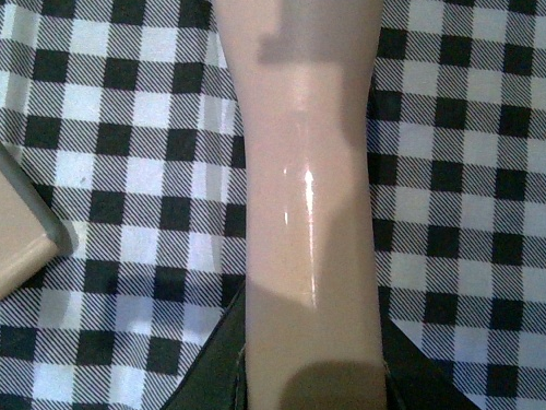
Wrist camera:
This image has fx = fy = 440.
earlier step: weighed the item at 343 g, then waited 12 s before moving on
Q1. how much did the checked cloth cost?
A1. i can't tell what the cloth cost from a photo.

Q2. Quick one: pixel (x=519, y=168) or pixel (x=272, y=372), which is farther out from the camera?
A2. Looks like pixel (x=519, y=168).

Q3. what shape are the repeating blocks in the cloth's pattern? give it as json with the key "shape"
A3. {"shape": "square"}

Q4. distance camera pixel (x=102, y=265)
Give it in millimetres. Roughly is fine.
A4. Estimated at 121 millimeters.

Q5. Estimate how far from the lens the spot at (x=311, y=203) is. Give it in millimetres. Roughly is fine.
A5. The depth is 74 millimeters.

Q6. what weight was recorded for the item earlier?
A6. it was recorded at 343 g.

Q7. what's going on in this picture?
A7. a long, glossy beige object that flares out at the top is seen close up over a black and white checked cloth, with part of another beige item with a grey edge at the left.

